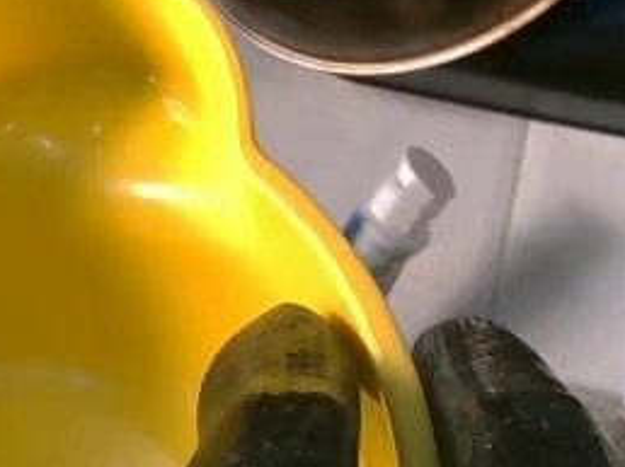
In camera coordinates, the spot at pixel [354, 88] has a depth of 19.0 in.
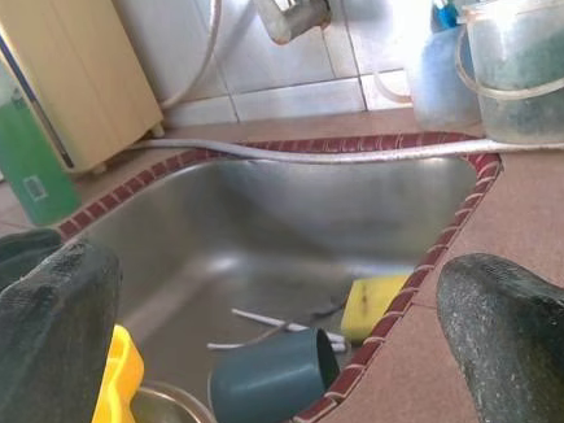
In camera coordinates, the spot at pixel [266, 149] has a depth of 21.2 in.
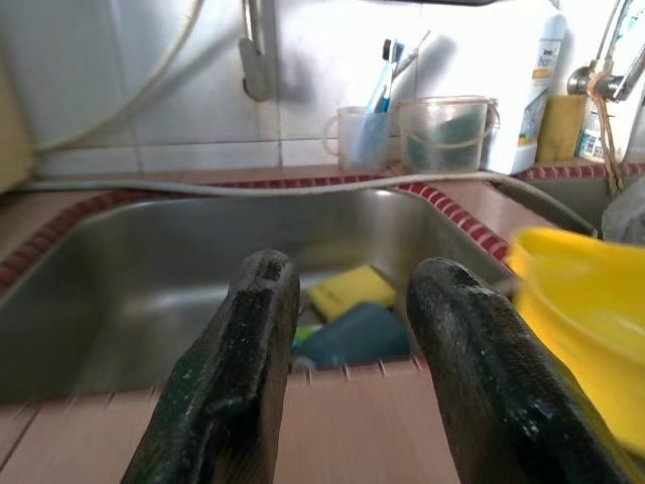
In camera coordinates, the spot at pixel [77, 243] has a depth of 15.9 in.
